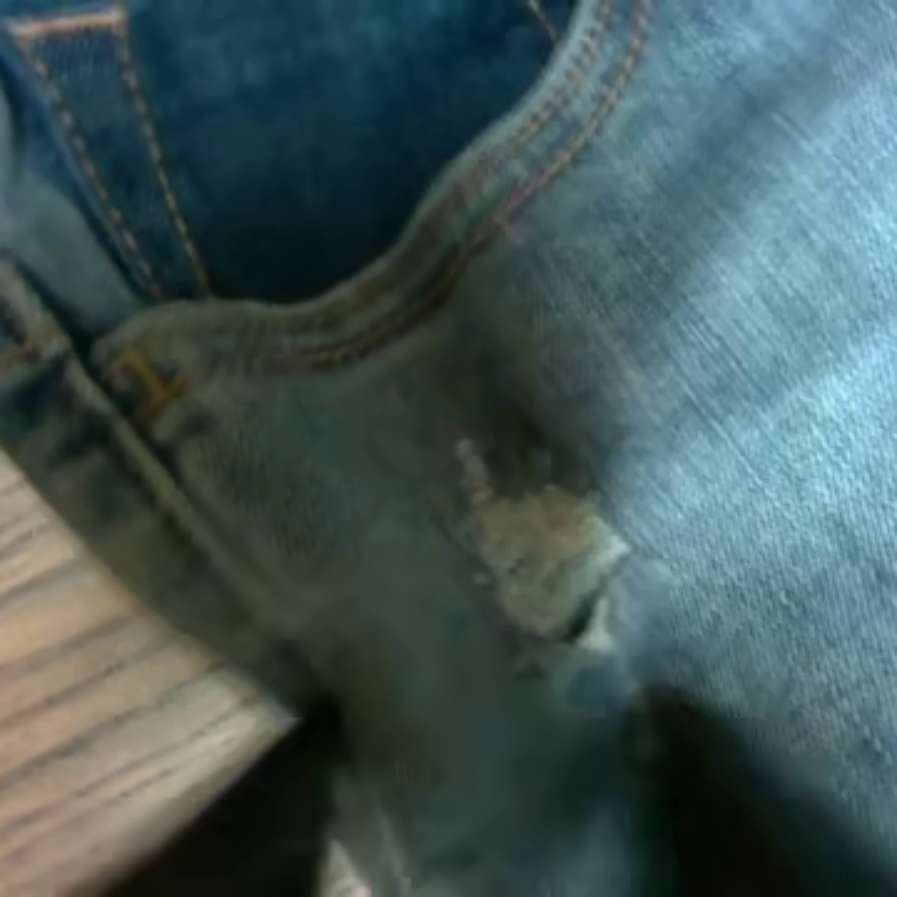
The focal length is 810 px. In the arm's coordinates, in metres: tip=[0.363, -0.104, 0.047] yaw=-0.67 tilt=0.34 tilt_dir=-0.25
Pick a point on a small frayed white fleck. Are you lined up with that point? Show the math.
Small frayed white fleck: at (536, 554)
Where the gripper would land: (475, 689)
Offset right in the picture ~ 0.009 m
Offset up in the picture ~ 0.016 m
Picture right, in the arm's axes = (cos(yaw), sin(yaw)) = (cos(-0.67), sin(-0.67)) = (0.784, -0.621)
Picture up, in the arm's axes = (-sin(yaw), cos(yaw)) = (0.621, 0.784)
Move = offset right * picture right + offset up * picture up = 0.009 * (0.784, -0.621) + 0.016 * (0.621, 0.784) = (0.017, 0.007) m
Target = tip + move = (0.363, -0.104) + (0.017, 0.007) = (0.380, -0.097) m
Distance to move = sqrt(0.017**2 + 0.007**2) = 0.018 m
Lined up (within 0.02 m)? 0.018 < 0.02, so yes
